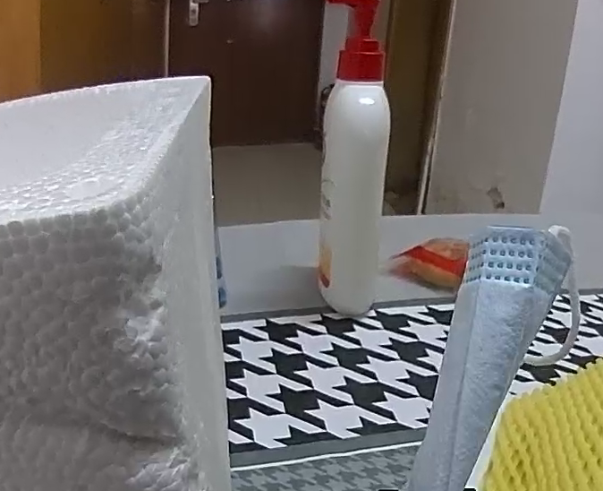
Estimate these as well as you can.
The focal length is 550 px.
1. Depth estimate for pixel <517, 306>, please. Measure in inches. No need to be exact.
roughly 4 inches
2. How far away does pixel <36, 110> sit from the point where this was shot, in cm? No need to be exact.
roughly 22 centimetres
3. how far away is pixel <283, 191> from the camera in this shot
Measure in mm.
roughly 2954 millimetres
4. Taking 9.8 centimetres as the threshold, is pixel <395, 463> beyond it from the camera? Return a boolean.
true
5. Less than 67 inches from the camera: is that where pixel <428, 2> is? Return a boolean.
false
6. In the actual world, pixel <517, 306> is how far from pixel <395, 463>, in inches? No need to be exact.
roughly 6 inches
